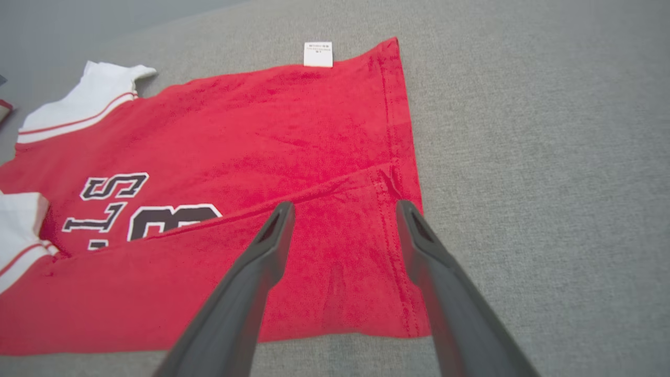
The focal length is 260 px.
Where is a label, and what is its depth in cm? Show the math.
Position in the image: (317, 54)
Edge pixels: (303, 54), (332, 54)
Apparent size = 332 - 303 = 29 px
Actual size ≈ 2.6 cm
Depth = focal length × actual size / apparent size = 260 × 2.6 / 29 = 23.3 cm
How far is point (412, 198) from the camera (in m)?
0.172
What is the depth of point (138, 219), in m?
0.204
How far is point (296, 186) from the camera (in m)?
0.192
